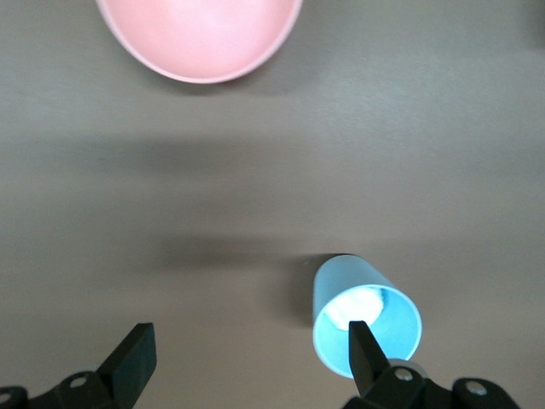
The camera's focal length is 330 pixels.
how far away is the paler blue cup at (393, 325) from the camera in this shot
Measure in millimetres. A rough figure will do.
The paler blue cup at (393, 325) is at a depth of 265 mm.
Please give distance of the paler blue cup at (393, 325) from pixel (449, 281). Measure in millimetres. A rough figure will do.
Measured in 3D, the distance from the paler blue cup at (393, 325) to pixel (449, 281) is 86 mm.
Distance of pixel (449, 281) from camera < 600 mm?
yep
Between pixel (415, 335) and pixel (79, 304), what's the distance (millimetres)? A rough figure will do.
Pixel (415, 335) and pixel (79, 304) sit about 306 mm from each other.
Range to pixel (15, 344) (millimetres)? A rough figure will do.
The distance between the lens and pixel (15, 344) is 334 mm.
Which of these is closer to the viewer: pixel (358, 28) or pixel (140, 360)?
Of pixel (358, 28) and pixel (140, 360), the one in front from the camera's view is pixel (140, 360).
Work out whether pixel (415, 335) or pixel (79, 304) is the more distant one.
When pixel (415, 335) and pixel (79, 304) are compared by camera distance, the farther is pixel (79, 304).
